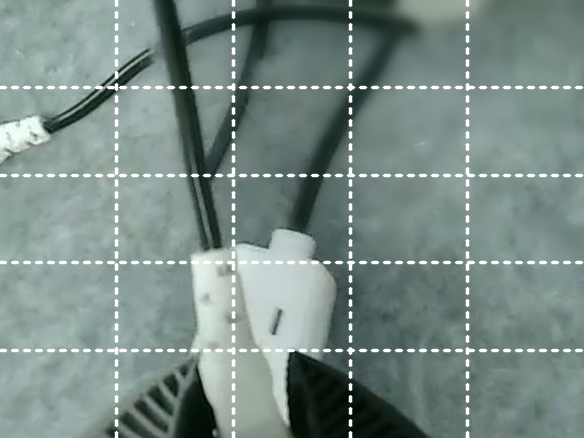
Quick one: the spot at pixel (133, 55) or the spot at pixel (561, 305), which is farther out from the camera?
the spot at pixel (133, 55)
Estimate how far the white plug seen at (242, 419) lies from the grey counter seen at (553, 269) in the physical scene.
97 millimeters
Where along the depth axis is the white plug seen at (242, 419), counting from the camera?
109 millimeters
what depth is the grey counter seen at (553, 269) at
166 millimeters
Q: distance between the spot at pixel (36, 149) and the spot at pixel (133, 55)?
46 millimeters
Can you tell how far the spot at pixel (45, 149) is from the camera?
219 millimeters
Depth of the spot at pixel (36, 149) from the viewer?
220 millimeters
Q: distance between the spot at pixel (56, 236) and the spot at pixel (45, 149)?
32 millimeters
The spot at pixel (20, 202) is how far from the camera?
216 millimeters
